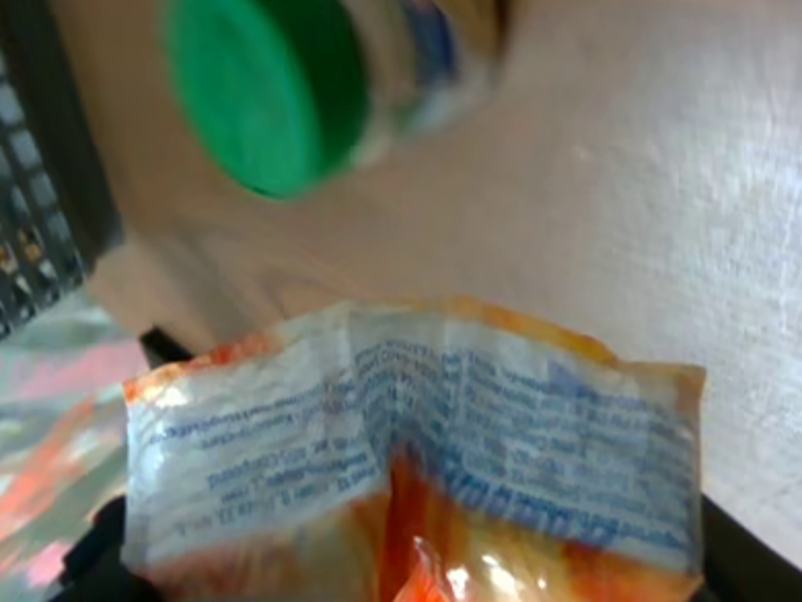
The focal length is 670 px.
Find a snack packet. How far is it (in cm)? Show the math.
Pixel: (412, 461)
Edge pixels: (130, 461), (698, 461)
Span in pixels = 698 − 130 = 568 px
Actual span ≈ 5.8 cm
Depth = focal length × actual span ÷ span in pixels = 670 × 5.8 ÷ 568 = 6.8 cm
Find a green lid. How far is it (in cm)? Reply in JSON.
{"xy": [262, 46], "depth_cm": 16.7}
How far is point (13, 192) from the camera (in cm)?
48.7
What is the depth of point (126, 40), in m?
0.410
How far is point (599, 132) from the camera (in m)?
0.209
